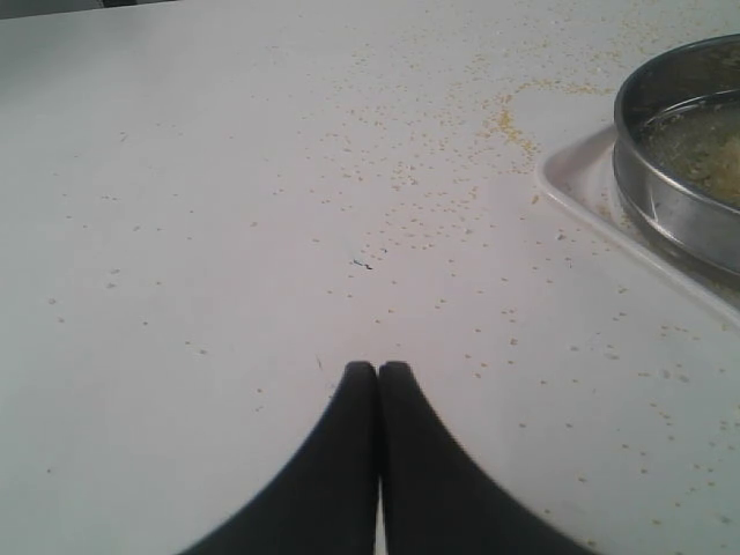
The spot at (x=597, y=504) from the spot at (x=275, y=106), distance? Measure in cm.
Answer: roughly 36.7 cm
Guess how far the spot at (x=153, y=102) is from the lens. Measure in cm.
Answer: roughly 49.4 cm
Depth to the tray, please. Measure in cm.
Answer: roughly 34.6 cm
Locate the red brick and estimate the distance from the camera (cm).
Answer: not in view
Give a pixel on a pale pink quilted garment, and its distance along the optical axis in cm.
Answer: not in frame
